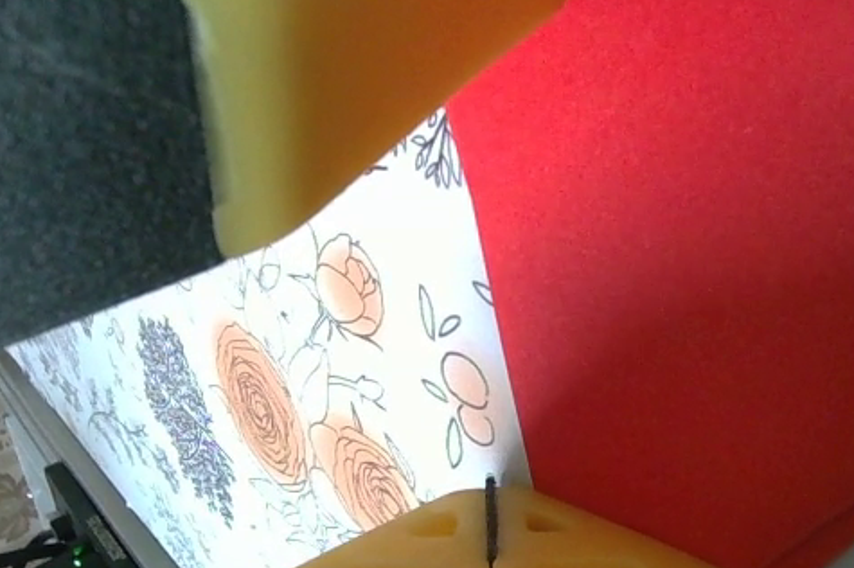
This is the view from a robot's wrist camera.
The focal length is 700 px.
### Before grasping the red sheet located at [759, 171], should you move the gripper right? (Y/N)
Y.

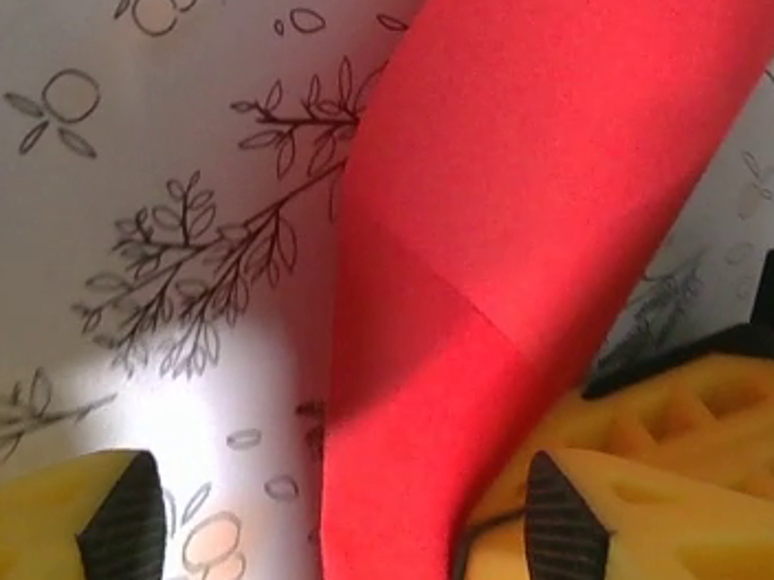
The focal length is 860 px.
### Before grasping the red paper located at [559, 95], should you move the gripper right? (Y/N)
Y.

